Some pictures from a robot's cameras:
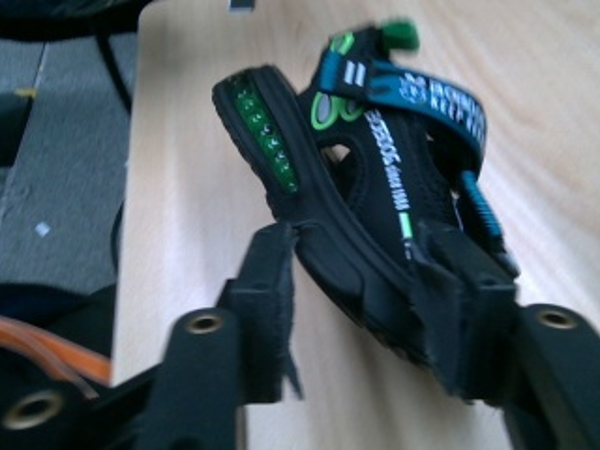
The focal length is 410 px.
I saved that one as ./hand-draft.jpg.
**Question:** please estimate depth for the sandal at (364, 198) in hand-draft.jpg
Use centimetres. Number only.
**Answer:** 13.4

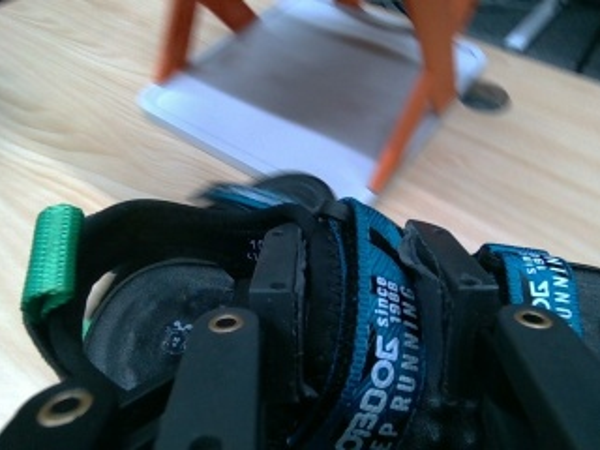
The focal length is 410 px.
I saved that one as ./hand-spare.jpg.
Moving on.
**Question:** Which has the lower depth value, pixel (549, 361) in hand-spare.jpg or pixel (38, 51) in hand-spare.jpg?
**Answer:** pixel (549, 361) in hand-spare.jpg

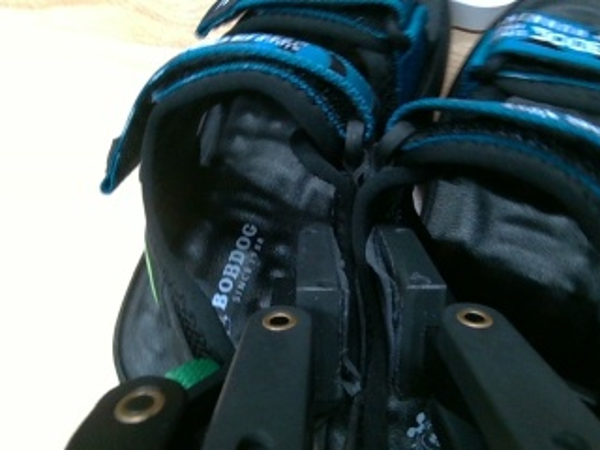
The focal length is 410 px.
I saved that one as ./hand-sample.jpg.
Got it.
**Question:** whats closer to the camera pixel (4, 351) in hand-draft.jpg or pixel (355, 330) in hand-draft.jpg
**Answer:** pixel (355, 330) in hand-draft.jpg

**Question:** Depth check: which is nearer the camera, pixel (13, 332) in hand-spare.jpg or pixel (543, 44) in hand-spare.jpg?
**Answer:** pixel (13, 332) in hand-spare.jpg

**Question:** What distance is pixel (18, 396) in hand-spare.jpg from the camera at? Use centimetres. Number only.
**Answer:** 24.4

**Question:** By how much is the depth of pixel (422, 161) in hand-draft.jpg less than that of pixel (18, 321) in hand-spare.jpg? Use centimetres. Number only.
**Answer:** 13.8

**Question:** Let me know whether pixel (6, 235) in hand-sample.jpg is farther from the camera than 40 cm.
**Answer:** Nope.

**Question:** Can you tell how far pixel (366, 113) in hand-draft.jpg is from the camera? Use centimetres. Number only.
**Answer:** 14.3

